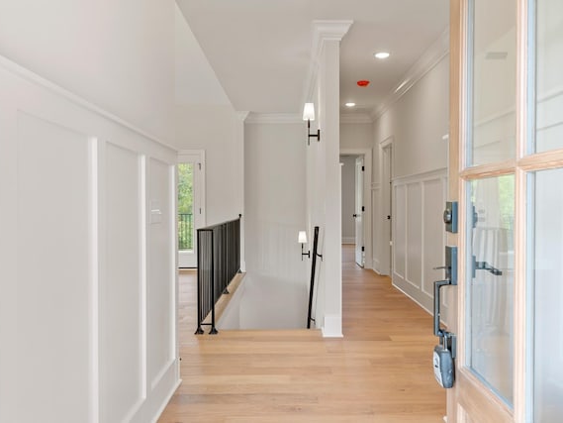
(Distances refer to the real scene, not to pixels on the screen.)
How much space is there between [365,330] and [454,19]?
2.79 meters

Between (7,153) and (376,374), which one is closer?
(7,153)

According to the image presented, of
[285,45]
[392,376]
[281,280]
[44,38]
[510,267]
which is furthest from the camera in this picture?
[281,280]

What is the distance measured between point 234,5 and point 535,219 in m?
2.73

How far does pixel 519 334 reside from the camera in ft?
2.62

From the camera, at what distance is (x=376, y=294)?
4.85 metres

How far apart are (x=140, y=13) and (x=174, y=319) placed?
65.9 inches

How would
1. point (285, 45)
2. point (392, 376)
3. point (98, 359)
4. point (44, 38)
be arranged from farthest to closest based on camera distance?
1. point (285, 45)
2. point (392, 376)
3. point (98, 359)
4. point (44, 38)

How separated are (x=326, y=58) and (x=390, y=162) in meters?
3.08

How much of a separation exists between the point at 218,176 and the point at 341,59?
332 centimetres

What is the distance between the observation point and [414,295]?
453cm

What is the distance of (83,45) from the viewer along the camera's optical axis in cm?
134

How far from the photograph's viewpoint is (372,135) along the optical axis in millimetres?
6752

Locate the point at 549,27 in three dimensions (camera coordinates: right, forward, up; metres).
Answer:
(0.56, 0.78, 0.38)

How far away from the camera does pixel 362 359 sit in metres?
2.72

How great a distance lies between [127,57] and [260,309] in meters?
5.51

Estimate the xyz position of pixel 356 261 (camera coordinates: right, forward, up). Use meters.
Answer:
(1.55, 7.86, -1.02)

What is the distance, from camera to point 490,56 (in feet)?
3.23

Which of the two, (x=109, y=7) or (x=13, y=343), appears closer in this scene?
(x=13, y=343)

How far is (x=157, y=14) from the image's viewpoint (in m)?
2.10

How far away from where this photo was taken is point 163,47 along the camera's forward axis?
2.19m

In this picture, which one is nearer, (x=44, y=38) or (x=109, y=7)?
(x=44, y=38)

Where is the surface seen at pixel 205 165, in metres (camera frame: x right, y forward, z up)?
(-1.32, 6.73, 0.79)
